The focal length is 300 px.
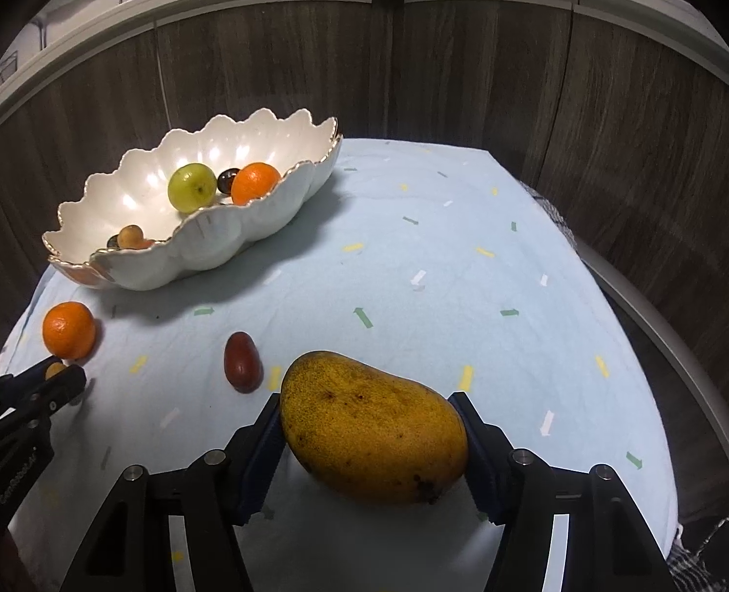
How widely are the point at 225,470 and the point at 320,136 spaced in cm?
27.3

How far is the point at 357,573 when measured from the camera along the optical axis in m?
0.08

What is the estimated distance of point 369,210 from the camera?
254mm

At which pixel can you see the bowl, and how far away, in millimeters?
(134, 265), 130 millimeters

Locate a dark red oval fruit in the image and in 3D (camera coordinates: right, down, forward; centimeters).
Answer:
(241, 361), at (-6.0, 3.1, 13.5)

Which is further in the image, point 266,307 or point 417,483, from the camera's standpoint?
point 266,307

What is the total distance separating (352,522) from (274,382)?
0.254 ft

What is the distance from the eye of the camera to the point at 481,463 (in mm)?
72

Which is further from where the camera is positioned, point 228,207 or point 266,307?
point 266,307

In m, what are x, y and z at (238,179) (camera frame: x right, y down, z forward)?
(-0.100, -0.095, 0.214)

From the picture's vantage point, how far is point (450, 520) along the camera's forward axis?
0.09 meters

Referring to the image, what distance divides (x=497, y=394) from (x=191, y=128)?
0.58 metres

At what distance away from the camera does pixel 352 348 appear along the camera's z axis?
156 mm

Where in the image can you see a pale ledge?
(656, 26)

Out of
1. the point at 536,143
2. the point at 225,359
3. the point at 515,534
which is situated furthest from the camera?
the point at 536,143

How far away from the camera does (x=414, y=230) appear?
0.768ft

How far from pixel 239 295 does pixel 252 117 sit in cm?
25.3

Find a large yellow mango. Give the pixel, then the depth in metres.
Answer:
(373, 426), 0.084 metres

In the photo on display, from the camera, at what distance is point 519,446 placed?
114 mm

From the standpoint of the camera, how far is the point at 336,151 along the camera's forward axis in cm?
20.5

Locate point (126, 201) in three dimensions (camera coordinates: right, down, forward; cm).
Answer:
(-26.9, -11.4, 25.1)
